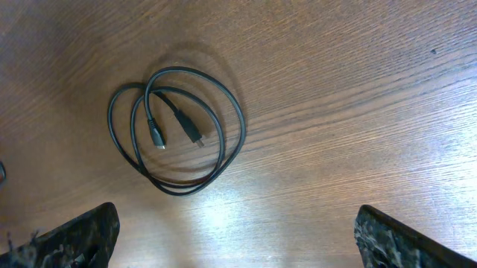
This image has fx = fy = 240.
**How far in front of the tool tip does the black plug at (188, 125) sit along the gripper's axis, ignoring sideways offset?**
0.191 metres

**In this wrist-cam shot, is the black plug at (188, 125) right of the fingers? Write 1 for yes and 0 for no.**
0

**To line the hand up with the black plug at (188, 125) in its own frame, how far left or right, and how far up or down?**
0.058 metres to the left and 0.039 metres down

